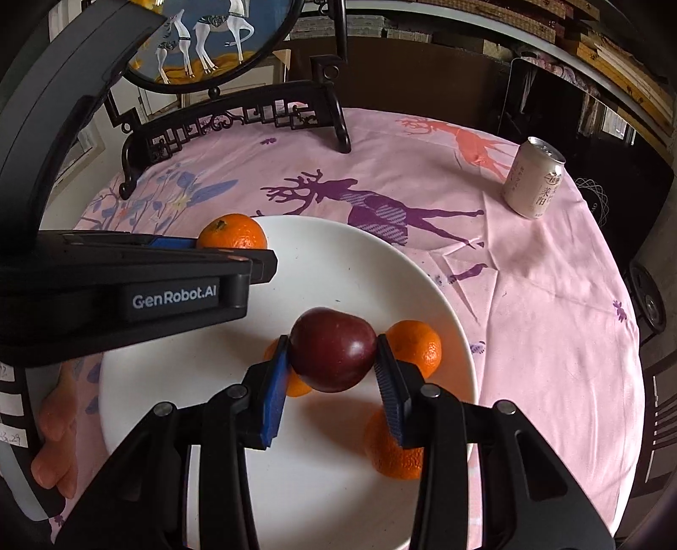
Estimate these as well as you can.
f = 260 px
From where the picture was taken, point (408, 437) is about sixty-two millimetres away.
Point (259, 328) lies at a distance from point (311, 493) of about one hundred seventeen millimetres.
In this image, the depth of point (311, 493) is roughly one hundred fourteen millimetres.
The segment joining point (408, 437) and point (283, 80) has a length of one thousand one hundred sixty-six millimetres.
